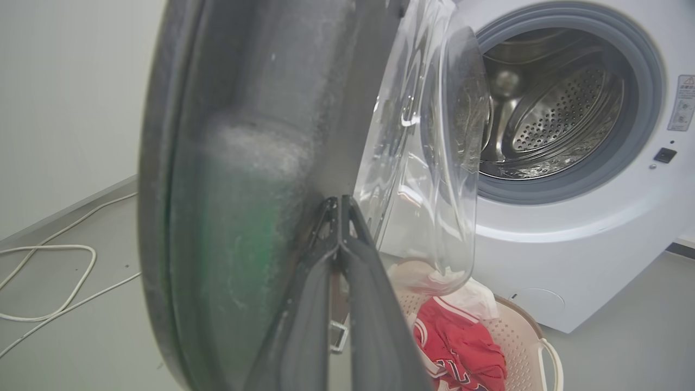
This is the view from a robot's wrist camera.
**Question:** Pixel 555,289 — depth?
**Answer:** around 57.6cm

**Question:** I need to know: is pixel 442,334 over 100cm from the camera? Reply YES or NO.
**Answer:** NO

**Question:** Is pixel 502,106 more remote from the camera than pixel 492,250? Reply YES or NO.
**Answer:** YES

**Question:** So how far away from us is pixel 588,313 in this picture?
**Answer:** around 57.6cm

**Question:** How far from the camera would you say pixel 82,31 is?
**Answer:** around 58.5cm

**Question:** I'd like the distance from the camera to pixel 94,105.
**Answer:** around 67.5cm

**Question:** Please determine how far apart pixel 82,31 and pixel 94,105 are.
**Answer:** around 18.0cm

